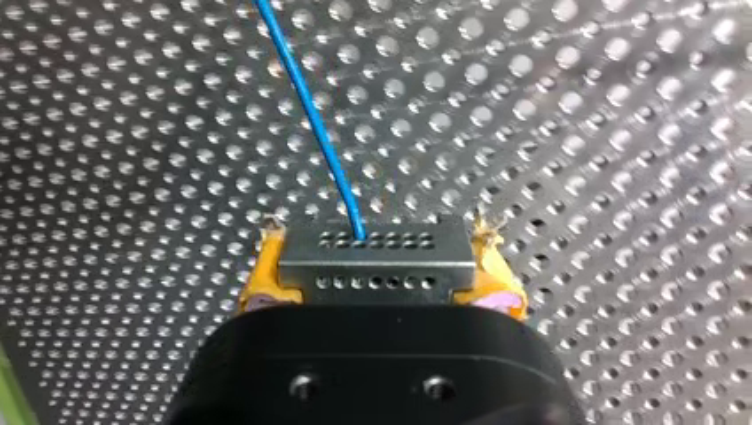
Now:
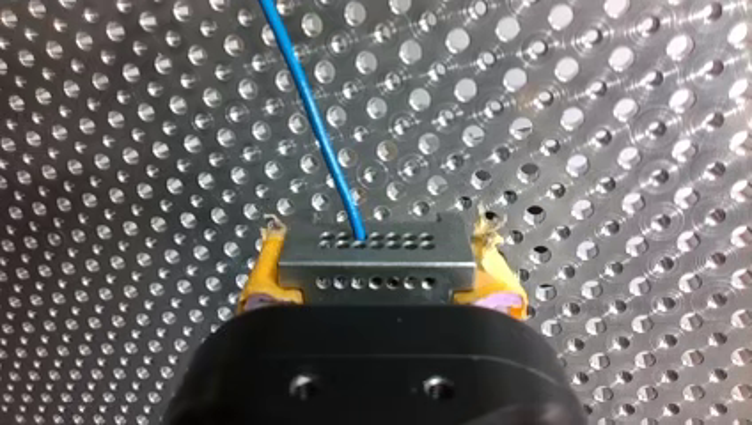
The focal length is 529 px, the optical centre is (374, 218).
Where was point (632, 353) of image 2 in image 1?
[619, 352]
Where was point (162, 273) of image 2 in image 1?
[173, 267]
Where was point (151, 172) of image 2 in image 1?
[169, 178]
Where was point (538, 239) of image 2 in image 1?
[539, 248]
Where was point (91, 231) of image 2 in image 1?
[106, 227]
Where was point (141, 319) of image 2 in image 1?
[153, 307]
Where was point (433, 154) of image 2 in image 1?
[443, 169]
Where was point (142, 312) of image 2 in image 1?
[154, 301]
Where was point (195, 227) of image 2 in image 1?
[205, 228]
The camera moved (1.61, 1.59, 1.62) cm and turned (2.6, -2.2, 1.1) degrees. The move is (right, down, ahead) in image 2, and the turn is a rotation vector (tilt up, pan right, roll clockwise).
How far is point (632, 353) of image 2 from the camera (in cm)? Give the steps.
In image 1: (619, 352)
Lens distortion: small
Corrected for the turn = (619, 352) rotated by (-2.6, 2.2, -1.1) degrees = (650, 376)
Disparity in y = 376 − 353 = 23 px
Pixels from centre = 376 − 218 = 158 px
Depth = (focal length × move down − pixels from centre × move ahead) ÷ disparity = (529 × 1.59 − 158 × 1.62) ÷ 23 = (841.11 − 255.96) ÷ 23 = 585.15 ÷ 23 = 25.4 cm
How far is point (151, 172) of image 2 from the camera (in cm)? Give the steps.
In image 1: (169, 178)
Lens distortion: small
Corrected for the turn = (169, 178) rotated by (-2.6, 2.2, -1.1) degrees = (192, 206)
Disparity in x = 192 − 151 = 41 px
Pixels from centre = 192 − 374 = -182 px
Depth = (focal length × move right − pixels from centre × move ahead) ÷ disparity = (529 × 1.61 − (-182) × 1.62) ÷ 41 = (851.69 − (-294.84)) ÷ 41 = 1146.53 ÷ 41 = 28.0 cm
